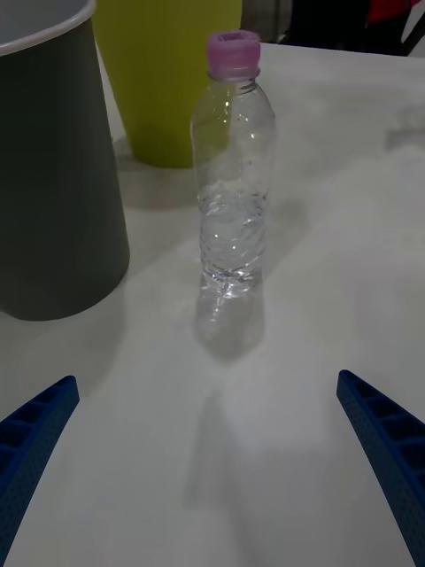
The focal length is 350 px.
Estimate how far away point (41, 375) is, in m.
0.299
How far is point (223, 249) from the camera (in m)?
0.311
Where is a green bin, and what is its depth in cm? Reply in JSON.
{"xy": [168, 79], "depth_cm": 41.0}
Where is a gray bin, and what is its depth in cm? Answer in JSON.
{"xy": [53, 178], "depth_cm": 23.2}
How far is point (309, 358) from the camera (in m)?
0.301
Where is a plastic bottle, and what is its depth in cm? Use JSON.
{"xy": [232, 178], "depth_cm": 25.9}
